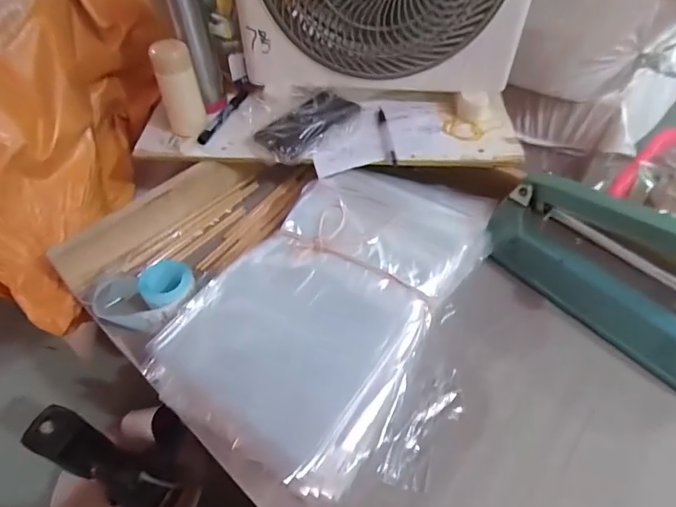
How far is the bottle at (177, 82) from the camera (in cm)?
60.6
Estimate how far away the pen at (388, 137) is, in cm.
63.0
